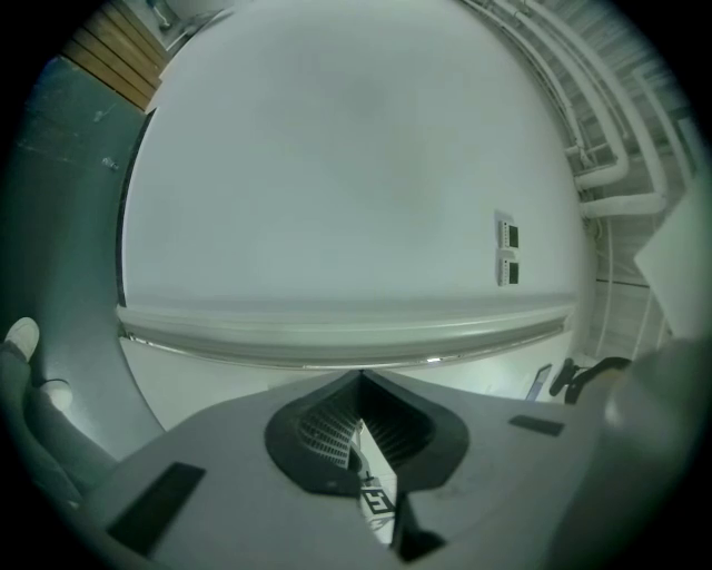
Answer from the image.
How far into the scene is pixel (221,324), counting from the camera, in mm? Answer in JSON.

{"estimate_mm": 345}

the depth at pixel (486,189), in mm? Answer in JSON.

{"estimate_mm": 382}

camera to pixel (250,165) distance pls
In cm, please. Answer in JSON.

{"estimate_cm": 32.3}

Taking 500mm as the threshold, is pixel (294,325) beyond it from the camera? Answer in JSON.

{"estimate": false}

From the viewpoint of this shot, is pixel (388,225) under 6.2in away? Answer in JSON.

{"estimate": false}

